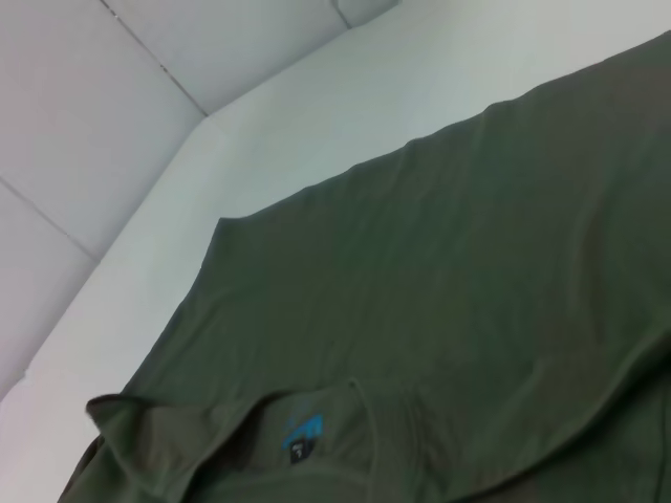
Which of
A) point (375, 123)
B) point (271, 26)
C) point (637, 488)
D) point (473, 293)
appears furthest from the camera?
point (271, 26)

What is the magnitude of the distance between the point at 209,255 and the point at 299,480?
0.402 meters

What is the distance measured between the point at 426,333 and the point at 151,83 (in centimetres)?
93.9

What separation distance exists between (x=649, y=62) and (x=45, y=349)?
807 millimetres

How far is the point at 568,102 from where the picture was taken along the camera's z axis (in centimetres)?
48.5

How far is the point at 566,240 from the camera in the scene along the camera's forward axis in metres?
0.383

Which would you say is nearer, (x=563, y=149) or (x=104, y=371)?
(x=563, y=149)

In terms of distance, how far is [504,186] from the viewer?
46.3 centimetres

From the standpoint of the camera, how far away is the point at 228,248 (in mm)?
713

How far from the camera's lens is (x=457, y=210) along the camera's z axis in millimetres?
479

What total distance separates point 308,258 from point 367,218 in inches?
2.62

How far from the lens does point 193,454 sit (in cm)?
47.5

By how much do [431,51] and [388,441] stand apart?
0.512 m

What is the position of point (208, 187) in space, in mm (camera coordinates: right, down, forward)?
(-195, -98, 929)

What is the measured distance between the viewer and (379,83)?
2.547ft

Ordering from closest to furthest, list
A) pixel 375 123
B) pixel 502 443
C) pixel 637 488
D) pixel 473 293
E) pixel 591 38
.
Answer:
pixel 637 488, pixel 502 443, pixel 473 293, pixel 591 38, pixel 375 123

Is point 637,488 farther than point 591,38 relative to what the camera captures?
No

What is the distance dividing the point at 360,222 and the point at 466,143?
0.114 m

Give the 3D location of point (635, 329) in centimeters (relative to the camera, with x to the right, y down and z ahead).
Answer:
(14.2, 3.6, 30.8)

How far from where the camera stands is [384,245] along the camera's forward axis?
1.679ft

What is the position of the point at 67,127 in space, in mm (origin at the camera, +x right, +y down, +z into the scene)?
(-440, -204, 1031)

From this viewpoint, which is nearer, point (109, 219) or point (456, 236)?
point (456, 236)

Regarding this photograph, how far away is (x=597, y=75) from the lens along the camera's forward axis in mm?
486
